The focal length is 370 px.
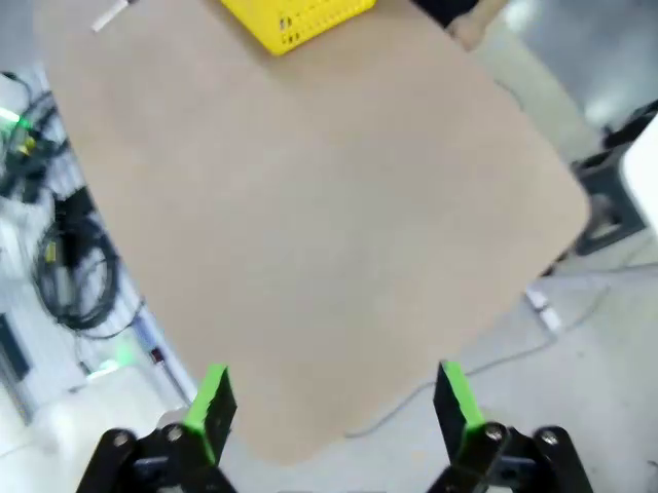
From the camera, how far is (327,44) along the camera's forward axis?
0.502m

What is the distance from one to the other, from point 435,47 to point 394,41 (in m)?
0.065

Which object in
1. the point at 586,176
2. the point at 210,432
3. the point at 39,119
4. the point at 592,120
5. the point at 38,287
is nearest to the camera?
the point at 210,432

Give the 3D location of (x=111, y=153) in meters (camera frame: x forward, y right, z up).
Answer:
(0.492, -0.336, 0.158)

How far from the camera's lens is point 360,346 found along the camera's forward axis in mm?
449

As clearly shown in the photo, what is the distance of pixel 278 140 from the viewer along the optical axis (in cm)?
48.4

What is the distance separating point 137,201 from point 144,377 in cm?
29.3

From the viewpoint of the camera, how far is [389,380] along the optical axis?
442 mm

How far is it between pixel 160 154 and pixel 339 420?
1.444ft

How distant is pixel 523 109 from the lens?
57.57 inches

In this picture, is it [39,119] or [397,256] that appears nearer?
[397,256]

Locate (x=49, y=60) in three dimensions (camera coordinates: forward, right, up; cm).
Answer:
(52.8, -57.3, 40.2)

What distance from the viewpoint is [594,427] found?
128.0 cm

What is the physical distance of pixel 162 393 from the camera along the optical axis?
0.565 metres

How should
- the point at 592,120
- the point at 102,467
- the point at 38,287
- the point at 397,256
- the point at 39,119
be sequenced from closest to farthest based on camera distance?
1. the point at 102,467
2. the point at 397,256
3. the point at 38,287
4. the point at 39,119
5. the point at 592,120

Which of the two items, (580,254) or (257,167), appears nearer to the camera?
(257,167)

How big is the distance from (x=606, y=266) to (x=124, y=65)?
6.194ft

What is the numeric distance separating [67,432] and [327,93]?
56.3cm

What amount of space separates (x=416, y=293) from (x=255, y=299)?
20.2 centimetres

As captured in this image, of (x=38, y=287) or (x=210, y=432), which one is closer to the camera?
(x=210, y=432)

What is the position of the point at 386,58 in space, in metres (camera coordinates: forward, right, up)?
(0.496, 0.084, 0.295)

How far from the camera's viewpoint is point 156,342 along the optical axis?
23.24 inches

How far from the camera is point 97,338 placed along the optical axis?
23.41 inches
